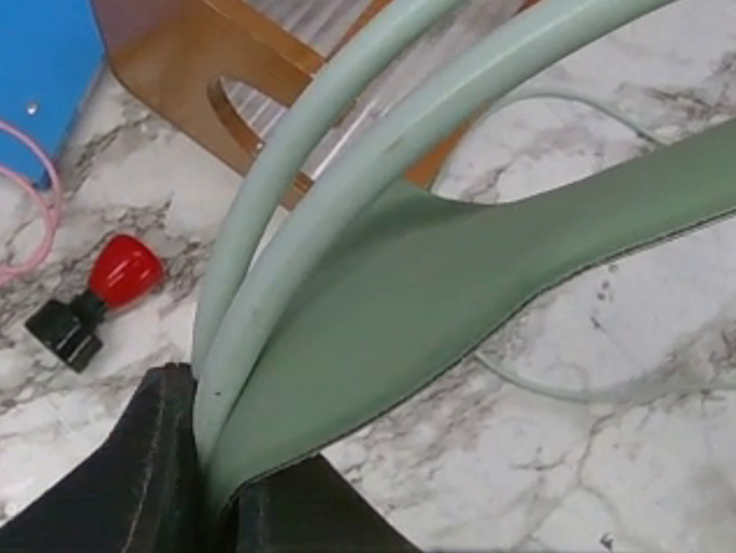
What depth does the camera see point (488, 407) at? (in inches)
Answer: 20.6
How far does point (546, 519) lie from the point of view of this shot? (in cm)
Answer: 51.4
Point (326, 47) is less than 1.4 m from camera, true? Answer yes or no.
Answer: yes
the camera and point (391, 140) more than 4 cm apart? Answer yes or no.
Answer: yes
